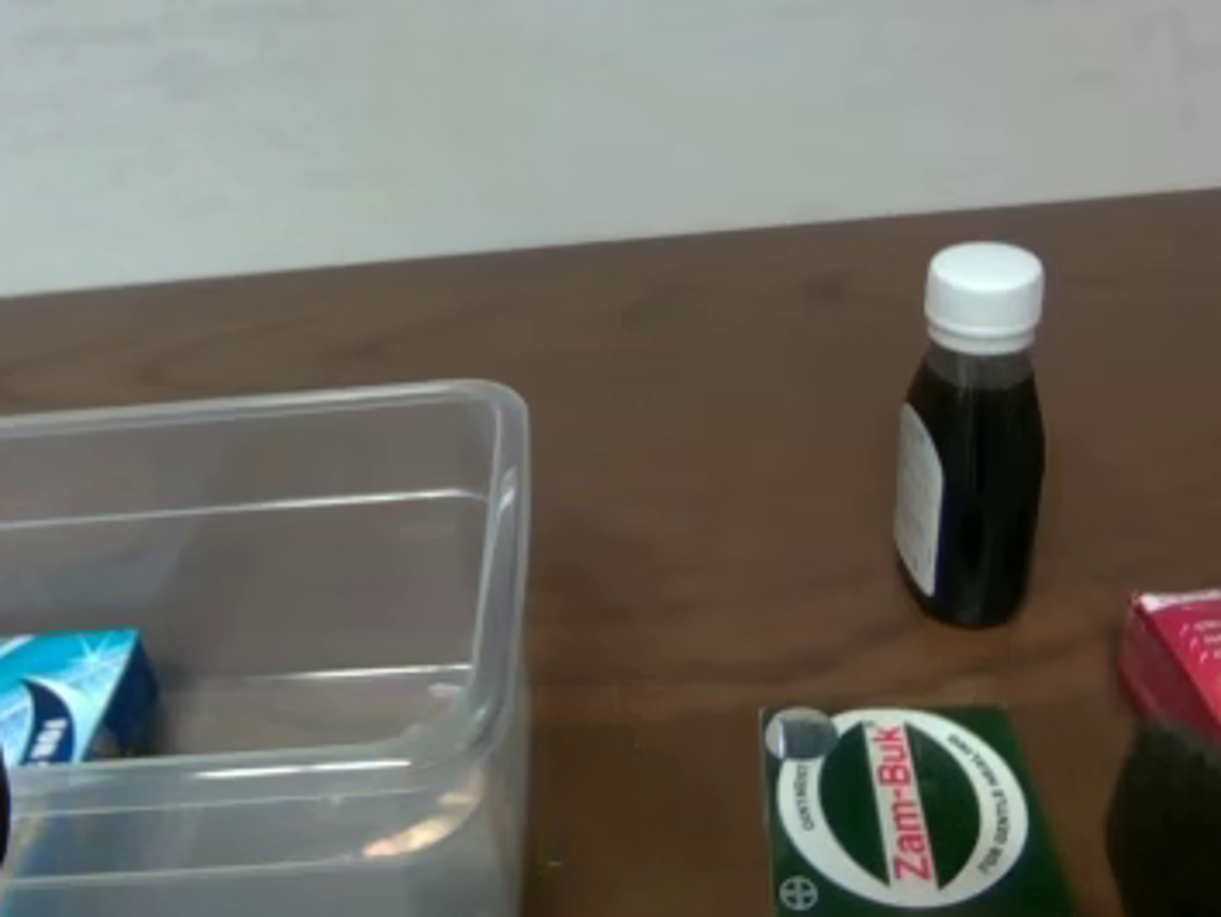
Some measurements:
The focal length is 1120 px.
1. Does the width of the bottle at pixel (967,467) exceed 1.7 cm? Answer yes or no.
yes
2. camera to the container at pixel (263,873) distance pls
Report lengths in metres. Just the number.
0.204
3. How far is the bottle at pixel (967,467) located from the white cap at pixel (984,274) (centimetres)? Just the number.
5.6
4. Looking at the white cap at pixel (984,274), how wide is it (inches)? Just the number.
1.1
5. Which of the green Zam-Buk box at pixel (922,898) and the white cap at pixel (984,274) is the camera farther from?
white cap
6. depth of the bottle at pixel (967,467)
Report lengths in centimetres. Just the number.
31.0
